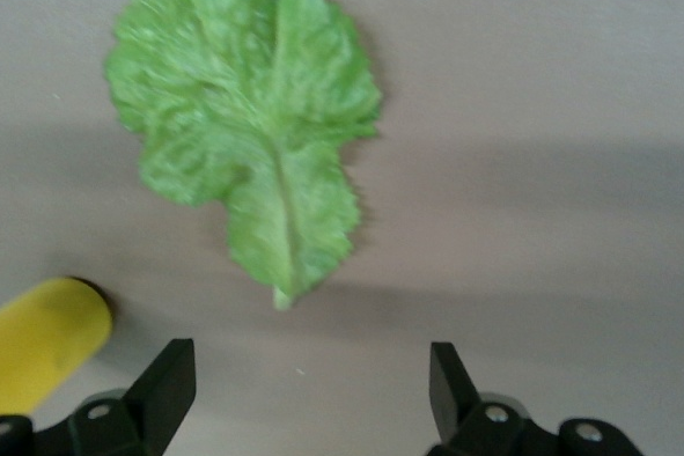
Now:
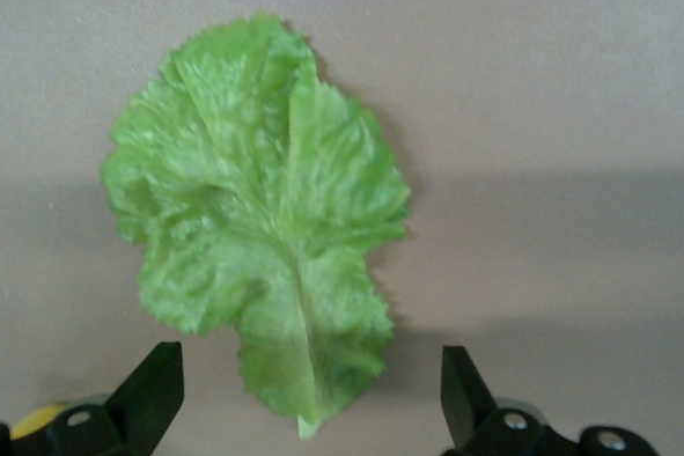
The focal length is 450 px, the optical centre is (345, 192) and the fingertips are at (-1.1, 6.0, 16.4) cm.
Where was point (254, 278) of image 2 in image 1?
[241, 165]
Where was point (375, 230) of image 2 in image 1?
[348, 130]
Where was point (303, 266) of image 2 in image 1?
[284, 158]
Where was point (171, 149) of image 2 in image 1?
[169, 47]
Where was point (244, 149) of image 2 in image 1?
[236, 49]
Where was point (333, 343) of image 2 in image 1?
[307, 227]
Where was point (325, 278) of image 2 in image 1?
[303, 169]
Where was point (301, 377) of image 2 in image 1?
[278, 254]
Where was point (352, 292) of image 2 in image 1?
[325, 182]
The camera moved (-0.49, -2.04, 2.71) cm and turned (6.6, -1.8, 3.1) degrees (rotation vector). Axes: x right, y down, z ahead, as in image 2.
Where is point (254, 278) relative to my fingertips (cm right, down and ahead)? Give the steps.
In image 1: (241, 165)
Lens distortion: small
With the camera's turn undone = (241, 165) rotated by (-6.6, 1.8, -3.1) degrees = (256, 222)
Parallax in y = 222 − 278 = -56 px
Pixels from centre = 222 − 192 = 30 px
Depth = (focal length × move down − pixels from centre × move ahead) ÷ parallax = (450 × (-2.04) − 30 × 2.71) ÷ (-56) = (-918 − 81.3) ÷ (-56) = -999.3 ÷ (-56) = 17.8 cm
Right of the camera = (x − centre x) × depth ÷ focal length = (254 − 345) × 17.8 ÷ 450 = -3.6 cm
Down from the camera = (y − centre y) × depth ÷ focal length = (278 − 192) × 17.8 ÷ 450 = 3.4 cm
From the fingertips = (right, down, depth) − fingertips = (-3.6, 3.4, 17.8) − (-1.1, 6.0, 16.4) = (-2.5, -2.6, 1.4) cm
If I closed now, would that point be between the fingertips? no
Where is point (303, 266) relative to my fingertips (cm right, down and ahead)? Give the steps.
In image 1: (284, 158)
Lens distortion: small
With the camera's turn undone = (284, 158) rotated by (-6.6, 1.8, -3.1) degrees = (298, 213)
Parallax in y = 213 − 266 = -53 px
Pixels from centre = 213 − 192 = 21 px
Depth = (focal length × move down − pixels from centre × move ahead) ÷ parallax = (450 × (-2.04) − 21 × 2.71) ÷ (-53) = (-918 − 56.91) ÷ (-53) = -974.91 ÷ (-53) = 18.4 cm
Right of the camera = (x − centre x) × depth ÷ focal length = (303 − 345) × 18.4 ÷ 450 = -1.7 cm
Down from the camera = (y − centre y) × depth ÷ focal length = (266 − 192) × 18.4 ÷ 450 = 3.0 cm
From the fingertips = (right, down, depth) − fingertips = (-1.7, 3.0, 18.4) − (-1.1, 6.0, 16.4) = (-0.6, -3.0, 2.0) cm
If I closed now, would that point be between the fingertips? no
